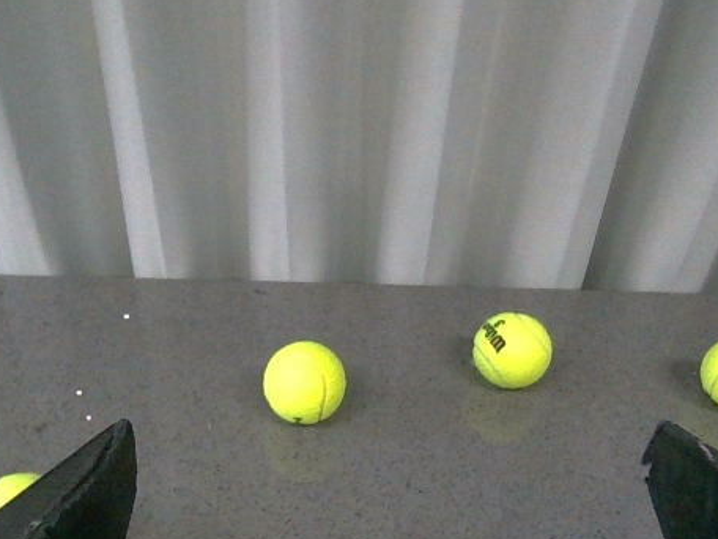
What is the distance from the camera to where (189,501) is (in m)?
0.428

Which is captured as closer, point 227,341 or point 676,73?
point 227,341

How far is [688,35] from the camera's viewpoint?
2.156 ft

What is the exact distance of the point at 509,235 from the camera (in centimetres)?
74.5

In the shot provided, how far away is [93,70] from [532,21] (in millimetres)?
432

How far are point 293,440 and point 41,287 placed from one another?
0.366 m

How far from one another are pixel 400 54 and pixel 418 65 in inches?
0.80

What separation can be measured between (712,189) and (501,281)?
0.794 ft

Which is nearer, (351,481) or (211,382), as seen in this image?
(351,481)

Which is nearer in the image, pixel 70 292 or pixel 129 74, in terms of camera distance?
pixel 129 74

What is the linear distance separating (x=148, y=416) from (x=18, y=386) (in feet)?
0.416

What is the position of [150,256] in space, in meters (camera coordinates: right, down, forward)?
(-0.235, -0.015, 0.700)

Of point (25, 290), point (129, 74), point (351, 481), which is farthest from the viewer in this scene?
point (25, 290)

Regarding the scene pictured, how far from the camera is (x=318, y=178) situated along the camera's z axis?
68.0 centimetres

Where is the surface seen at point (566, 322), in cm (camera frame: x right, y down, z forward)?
(22.7, 5.9, 69.7)

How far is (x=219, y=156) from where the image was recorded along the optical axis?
26.64 inches

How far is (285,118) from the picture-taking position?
0.633 m

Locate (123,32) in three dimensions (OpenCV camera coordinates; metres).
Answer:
(-0.216, -0.217, 0.581)

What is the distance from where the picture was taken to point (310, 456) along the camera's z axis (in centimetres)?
48.0

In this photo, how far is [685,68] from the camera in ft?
2.197

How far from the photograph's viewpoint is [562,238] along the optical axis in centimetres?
72.1

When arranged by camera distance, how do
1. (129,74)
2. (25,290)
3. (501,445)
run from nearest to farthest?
(501,445), (129,74), (25,290)
